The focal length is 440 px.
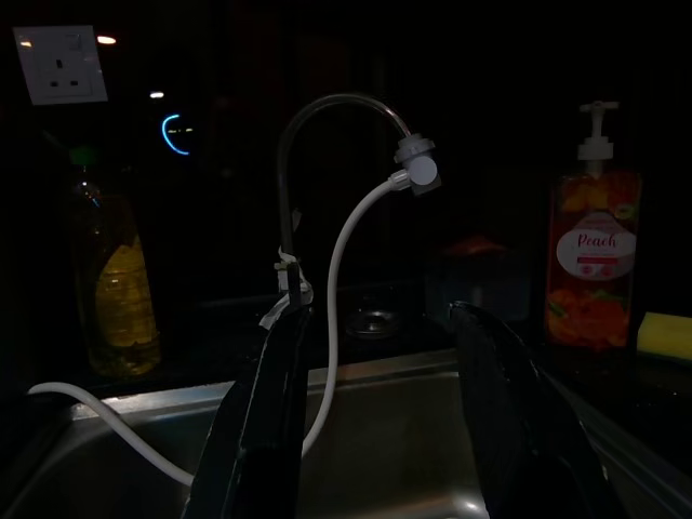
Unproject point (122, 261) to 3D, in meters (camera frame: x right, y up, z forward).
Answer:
(-0.244, -0.011, 0.480)

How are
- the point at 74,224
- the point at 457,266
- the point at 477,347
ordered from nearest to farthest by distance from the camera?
the point at 477,347, the point at 74,224, the point at 457,266

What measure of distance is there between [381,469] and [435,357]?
14.8 cm

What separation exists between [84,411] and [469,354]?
501 mm

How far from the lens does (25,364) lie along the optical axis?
1.501 ft

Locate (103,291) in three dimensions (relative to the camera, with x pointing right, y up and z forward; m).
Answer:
(-0.270, -0.045, 0.488)

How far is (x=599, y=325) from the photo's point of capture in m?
0.469

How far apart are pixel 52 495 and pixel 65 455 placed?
3.5 cm

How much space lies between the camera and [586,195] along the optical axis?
1.472ft

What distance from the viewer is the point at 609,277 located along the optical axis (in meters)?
0.455

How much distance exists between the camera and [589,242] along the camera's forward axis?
45.4 cm

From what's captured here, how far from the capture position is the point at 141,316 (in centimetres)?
49.6

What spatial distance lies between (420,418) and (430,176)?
0.942 ft

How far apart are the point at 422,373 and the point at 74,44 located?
0.542m

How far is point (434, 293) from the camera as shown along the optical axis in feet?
1.884

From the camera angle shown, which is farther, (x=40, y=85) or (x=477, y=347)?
(x=40, y=85)

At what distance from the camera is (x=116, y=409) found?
463 millimetres

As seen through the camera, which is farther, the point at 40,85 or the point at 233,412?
the point at 40,85

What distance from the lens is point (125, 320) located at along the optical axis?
1.625 ft

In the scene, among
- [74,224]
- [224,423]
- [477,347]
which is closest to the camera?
[224,423]

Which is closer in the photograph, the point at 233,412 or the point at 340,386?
the point at 233,412

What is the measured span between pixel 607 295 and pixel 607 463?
170 millimetres

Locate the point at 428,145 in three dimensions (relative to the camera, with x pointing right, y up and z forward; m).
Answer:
(0.085, 0.107, 0.439)
